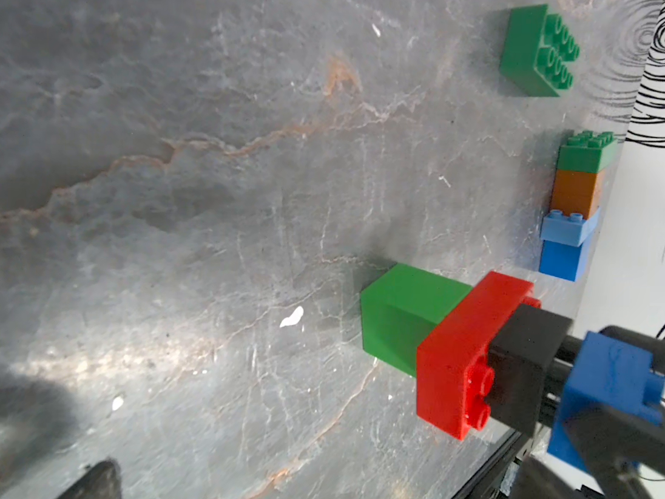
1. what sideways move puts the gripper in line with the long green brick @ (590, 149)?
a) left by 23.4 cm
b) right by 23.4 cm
b
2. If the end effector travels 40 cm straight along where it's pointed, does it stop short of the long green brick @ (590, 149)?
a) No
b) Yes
a
